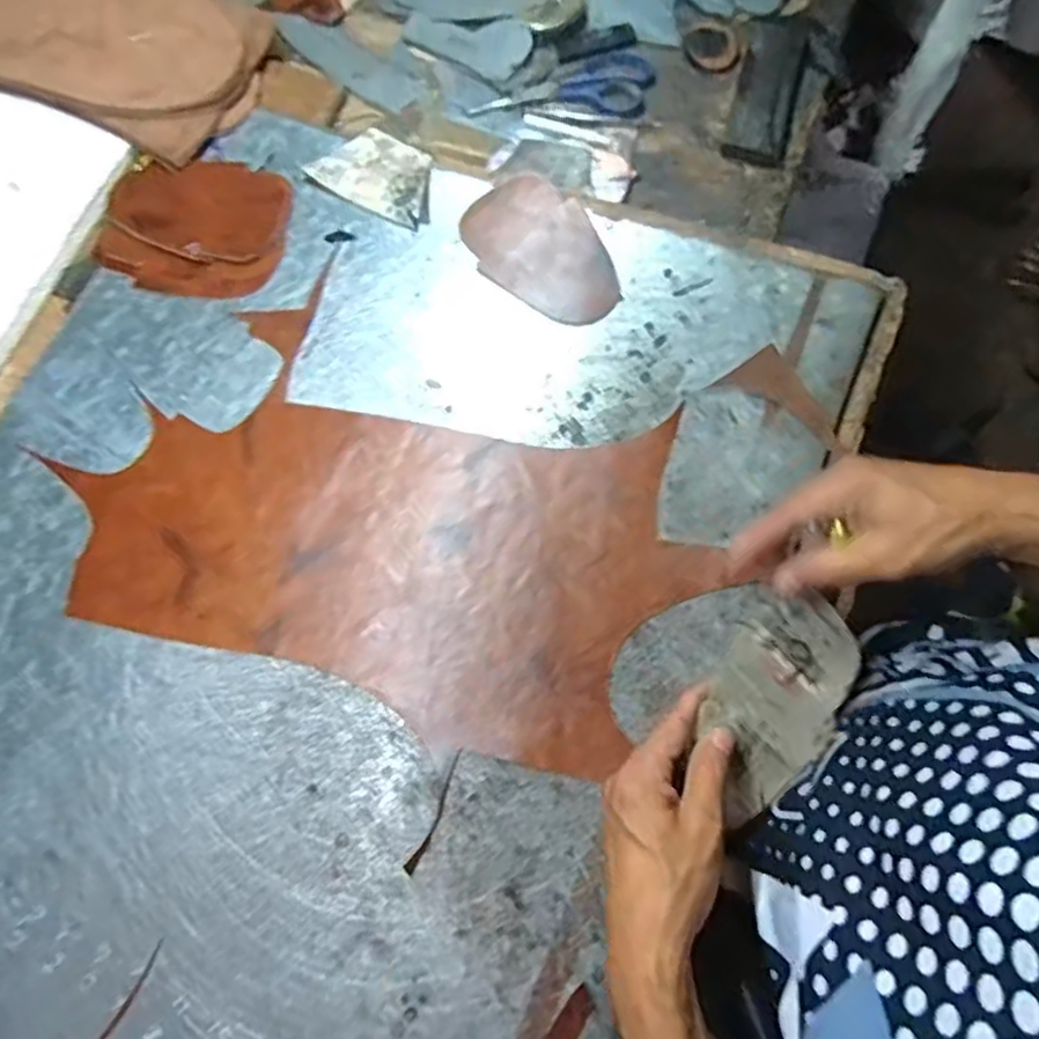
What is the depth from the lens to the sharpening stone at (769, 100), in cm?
68.7
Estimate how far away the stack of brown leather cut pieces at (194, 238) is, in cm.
65.0
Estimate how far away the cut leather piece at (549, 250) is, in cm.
62.1
